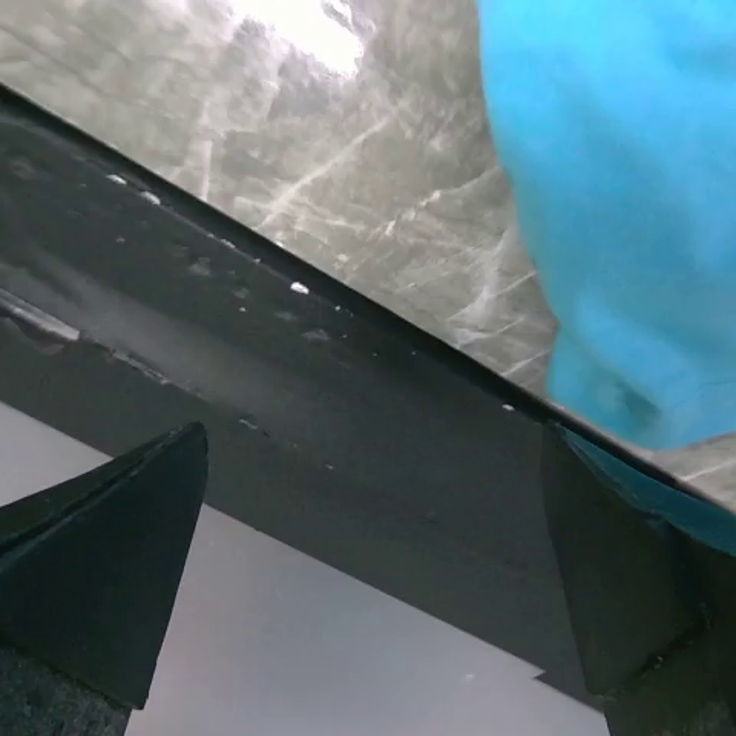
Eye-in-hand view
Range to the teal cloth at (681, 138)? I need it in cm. 13.6 centimeters
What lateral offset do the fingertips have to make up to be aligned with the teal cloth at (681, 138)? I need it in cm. right 7.1 centimeters
